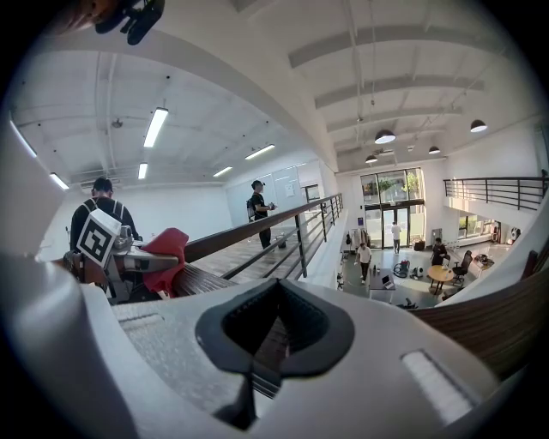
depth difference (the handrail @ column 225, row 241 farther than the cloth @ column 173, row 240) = 0.41 m
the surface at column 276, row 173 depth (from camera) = 4.96 m
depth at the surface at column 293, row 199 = 4.77 m
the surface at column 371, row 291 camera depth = 3.08 m
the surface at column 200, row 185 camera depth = 5.55 m
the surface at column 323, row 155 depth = 3.11 m
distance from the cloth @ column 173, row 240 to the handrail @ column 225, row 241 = 0.42 m
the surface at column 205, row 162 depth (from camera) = 5.20 m
